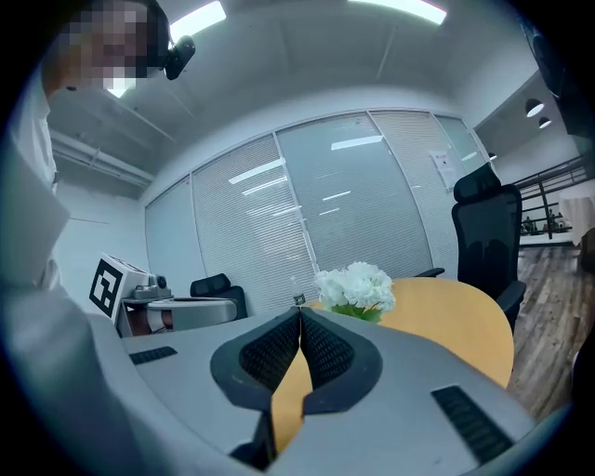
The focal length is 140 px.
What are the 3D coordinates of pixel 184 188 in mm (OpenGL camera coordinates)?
(-1371, 587, -1346)

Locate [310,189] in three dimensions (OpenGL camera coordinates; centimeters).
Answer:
(9.9, 42.7, -119.9)

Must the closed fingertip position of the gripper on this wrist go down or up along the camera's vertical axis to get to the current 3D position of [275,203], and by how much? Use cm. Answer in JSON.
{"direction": "up", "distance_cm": 35.9}

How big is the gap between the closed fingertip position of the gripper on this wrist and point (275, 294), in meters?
1.165

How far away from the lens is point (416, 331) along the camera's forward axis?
1.057 ft

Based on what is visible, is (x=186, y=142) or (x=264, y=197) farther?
(x=186, y=142)

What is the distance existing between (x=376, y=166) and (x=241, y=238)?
143.2 cm

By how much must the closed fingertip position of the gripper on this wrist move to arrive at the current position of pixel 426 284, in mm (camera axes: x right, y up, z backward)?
(677, -194, -468)

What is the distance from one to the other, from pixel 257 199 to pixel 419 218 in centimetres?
153.3

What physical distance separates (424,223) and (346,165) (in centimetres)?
92.2

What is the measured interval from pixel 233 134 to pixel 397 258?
2154 millimetres

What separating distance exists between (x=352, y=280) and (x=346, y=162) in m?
1.290

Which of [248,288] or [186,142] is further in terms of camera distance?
[186,142]

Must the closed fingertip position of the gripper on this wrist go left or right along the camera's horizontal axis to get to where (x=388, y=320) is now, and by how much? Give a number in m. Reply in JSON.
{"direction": "right", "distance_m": 0.355}

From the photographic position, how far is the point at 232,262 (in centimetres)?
122.1

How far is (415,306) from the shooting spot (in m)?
0.453

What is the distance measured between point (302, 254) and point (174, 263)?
58.38 inches

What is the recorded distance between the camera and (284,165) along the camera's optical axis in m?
1.236

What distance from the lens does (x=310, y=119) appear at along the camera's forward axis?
4.036 feet

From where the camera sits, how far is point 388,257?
1.094 meters

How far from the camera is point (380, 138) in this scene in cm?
116.8

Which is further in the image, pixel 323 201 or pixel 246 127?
pixel 246 127

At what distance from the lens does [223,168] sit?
130.8 cm

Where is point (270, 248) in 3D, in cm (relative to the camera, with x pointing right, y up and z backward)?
(-25.7, -9.7, -119.6)

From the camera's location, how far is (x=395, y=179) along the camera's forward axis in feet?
3.702
